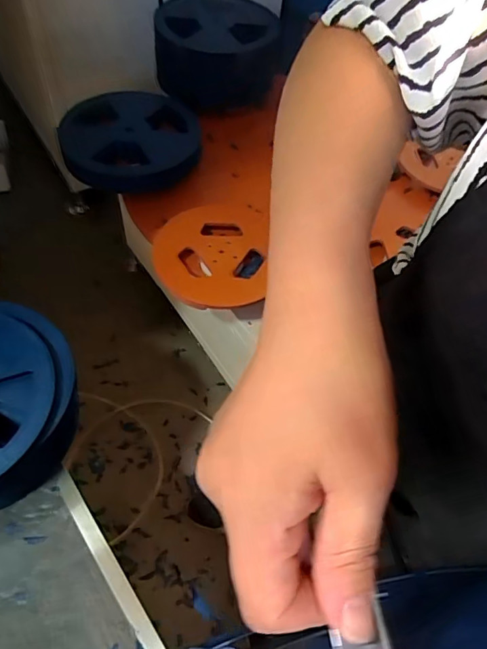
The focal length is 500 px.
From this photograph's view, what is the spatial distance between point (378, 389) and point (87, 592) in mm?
715

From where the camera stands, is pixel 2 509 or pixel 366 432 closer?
pixel 366 432

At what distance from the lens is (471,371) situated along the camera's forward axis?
0.207m

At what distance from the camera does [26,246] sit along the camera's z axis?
1.568 m

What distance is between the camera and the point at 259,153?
1.176m

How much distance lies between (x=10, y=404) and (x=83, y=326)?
707 millimetres

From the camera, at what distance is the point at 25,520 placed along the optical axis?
2.491 feet

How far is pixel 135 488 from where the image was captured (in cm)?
120.3

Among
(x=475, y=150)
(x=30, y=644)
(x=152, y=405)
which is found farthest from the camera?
(x=152, y=405)

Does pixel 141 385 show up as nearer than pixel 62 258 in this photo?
Yes

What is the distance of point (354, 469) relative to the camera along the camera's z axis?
16.4cm

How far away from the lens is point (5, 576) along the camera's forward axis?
2.355 feet

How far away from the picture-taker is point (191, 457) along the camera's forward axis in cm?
124.4

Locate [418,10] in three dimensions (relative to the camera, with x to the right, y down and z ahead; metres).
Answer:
(0.083, -0.150, 0.238)

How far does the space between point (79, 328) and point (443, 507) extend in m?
1.333

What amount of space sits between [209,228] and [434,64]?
2.589 ft

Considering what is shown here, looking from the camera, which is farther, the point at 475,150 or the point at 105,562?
the point at 105,562

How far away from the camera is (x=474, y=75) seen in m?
0.240

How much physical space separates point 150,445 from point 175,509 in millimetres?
170

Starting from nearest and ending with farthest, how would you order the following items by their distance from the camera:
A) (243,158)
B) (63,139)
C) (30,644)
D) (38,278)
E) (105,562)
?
(30,644) < (105,562) < (63,139) < (243,158) < (38,278)

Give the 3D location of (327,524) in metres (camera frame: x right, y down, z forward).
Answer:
(0.029, 0.068, 0.170)

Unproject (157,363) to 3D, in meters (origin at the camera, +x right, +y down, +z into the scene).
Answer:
(-0.242, 0.110, 1.410)

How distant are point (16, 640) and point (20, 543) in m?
0.124
